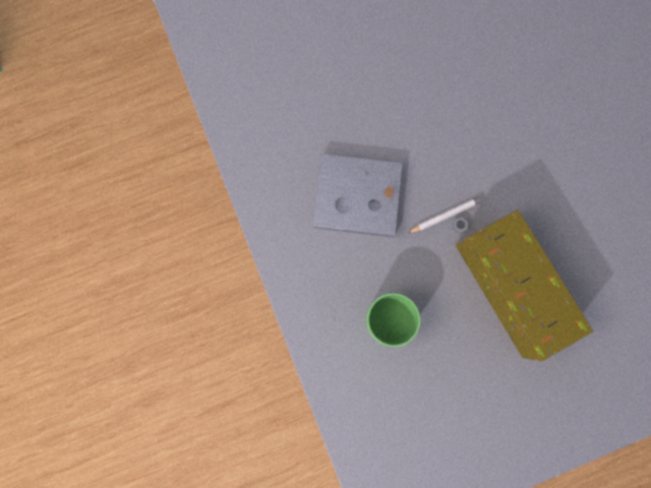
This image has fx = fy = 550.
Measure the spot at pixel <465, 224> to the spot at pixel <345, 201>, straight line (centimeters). Roughly 17.3cm
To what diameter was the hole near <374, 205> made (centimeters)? Roughly 1.8cm
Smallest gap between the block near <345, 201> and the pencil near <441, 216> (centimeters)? Roughly 1.9cm
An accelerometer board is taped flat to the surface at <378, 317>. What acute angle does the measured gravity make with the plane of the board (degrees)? Roughly 90°
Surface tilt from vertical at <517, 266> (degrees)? Roughly 90°
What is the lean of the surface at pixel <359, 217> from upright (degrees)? Roughly 90°
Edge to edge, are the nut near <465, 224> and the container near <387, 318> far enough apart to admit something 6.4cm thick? Yes
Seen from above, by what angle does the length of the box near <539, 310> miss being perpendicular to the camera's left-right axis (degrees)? Roughly 29°
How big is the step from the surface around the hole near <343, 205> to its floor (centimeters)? Roughly 1.1cm
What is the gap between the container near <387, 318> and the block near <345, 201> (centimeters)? Roughly 8.5cm
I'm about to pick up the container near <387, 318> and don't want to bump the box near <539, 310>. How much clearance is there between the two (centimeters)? Roughly 10.2cm
